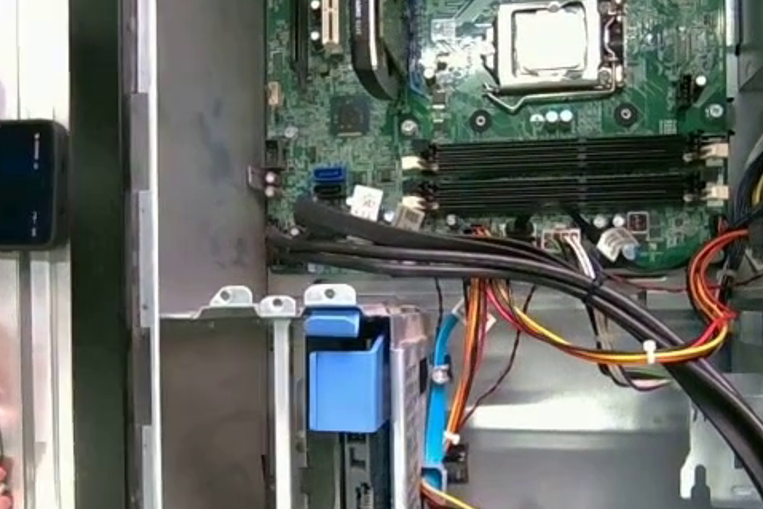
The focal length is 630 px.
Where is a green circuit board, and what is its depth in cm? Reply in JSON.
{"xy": [326, 122], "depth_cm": 35.2}
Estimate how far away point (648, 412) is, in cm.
34.3
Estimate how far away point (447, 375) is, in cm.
28.6
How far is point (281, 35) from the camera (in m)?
0.356
